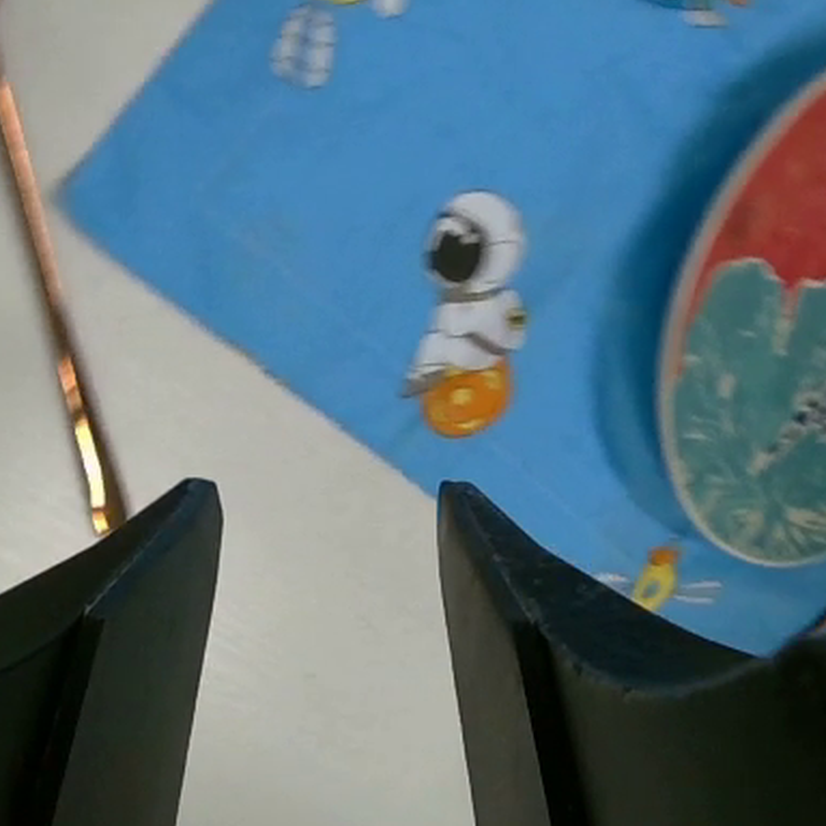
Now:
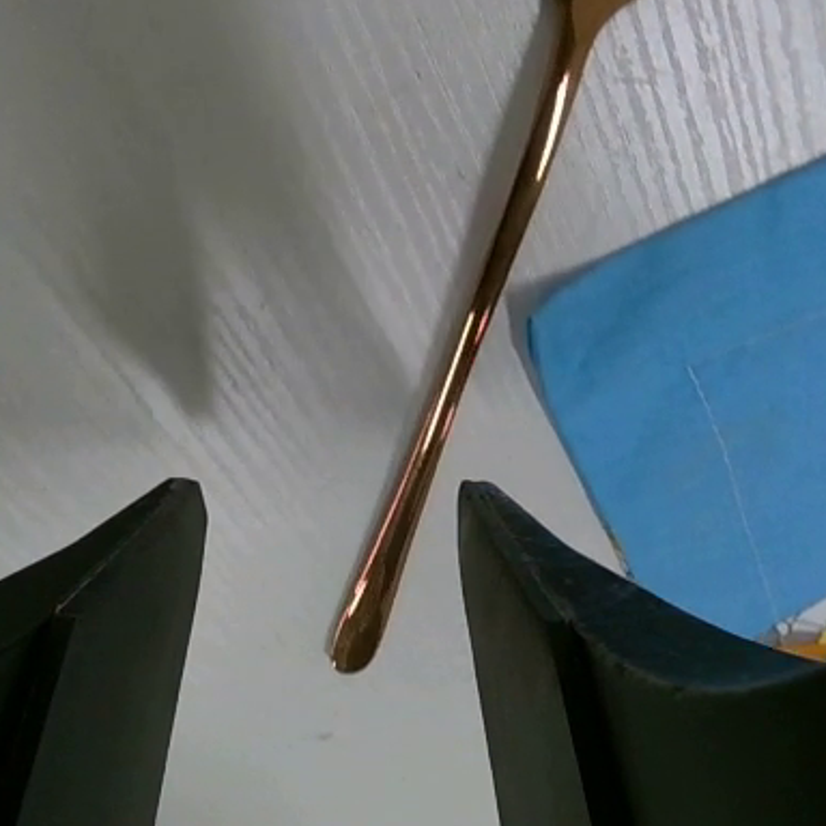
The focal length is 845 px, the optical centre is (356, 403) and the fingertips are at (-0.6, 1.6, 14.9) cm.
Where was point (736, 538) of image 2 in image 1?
[324, 314]
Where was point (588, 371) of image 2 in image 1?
[126, 225]
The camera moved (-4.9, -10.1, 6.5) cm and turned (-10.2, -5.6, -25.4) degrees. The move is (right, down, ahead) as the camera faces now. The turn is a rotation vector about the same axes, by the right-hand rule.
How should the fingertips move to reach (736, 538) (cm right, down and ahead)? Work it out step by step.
Same point in image 1: (324, 314)
Lens distortion: small
Without the rotation = (324, 314) rotated by (10.2, 5.6, 25.4) degrees = (481, 175)
Disparity in y = 175 − 538 = -363 px
Pixels from centre = 175 − 403 = -228 px
Depth = (focal length × move down − pixels from centre × move ahead) ÷ disparity = (845 × (-10.1) − (-228) × 6.5) ÷ (-363) = (-8534.5 − (-1482)) ÷ (-363) = -7052.5 ÷ (-363) = 19.4 cm
Right of the camera = (x − centre x) × depth ÷ focal length = (736 − 356) × 19.4 ÷ 845 = 8.7 cm
Down from the camera = (y − centre y) × depth ÷ focal length = (538 − 403) × 19.4 ÷ 845 = 3.1 cm
Offset = (right, down, depth) − fingertips = (8.7, 3.1, 19.4) − (-0.6, 1.6, 14.9) = (9.3, 1.5, 4.5) cm
Between the fingers? no
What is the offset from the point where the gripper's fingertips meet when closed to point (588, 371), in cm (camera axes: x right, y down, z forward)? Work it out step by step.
Same point in image 1: (126, 225)
Lens distortion: small
Without the rotation = (126, 225) rotated by (10.2, 5.6, 25.4) degrees = (335, 0)
Disparity in y = 0 − 371 = -371 px
Pixels from centre = 0 − 403 = -403 px
Depth = (focal length × move down − pixels from centre × move ahead) ÷ disparity = (845 × (-10.1) − (-403) × 6.5) ÷ (-371) = (-8534.5 − (-2619.5)) ÷ (-371) = -5915 ÷ (-371) = 15.9 cm
Right of the camera = (x − centre x) × depth ÷ focal length = (588 − 356) × 15.9 ÷ 845 = 4.4 cm
Down from the camera = (y − centre y) × depth ÷ focal length = (371 − 403) × 15.9 ÷ 845 = -0.6 cm
Offset = (right, down, depth) − fingertips = (4.4, -0.6, 15.9) − (-0.6, 1.6, 14.9) = (5.0, -2.2, 1.0) cm
Between the fingers? no
